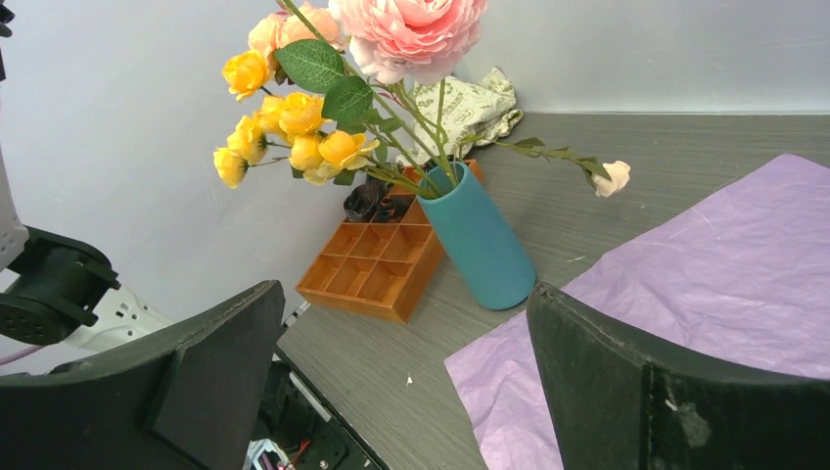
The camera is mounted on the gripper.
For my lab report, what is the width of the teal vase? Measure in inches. 3.3 in
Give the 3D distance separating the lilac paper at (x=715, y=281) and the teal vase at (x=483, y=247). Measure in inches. 10.5 in
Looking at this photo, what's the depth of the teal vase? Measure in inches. 20.7 in
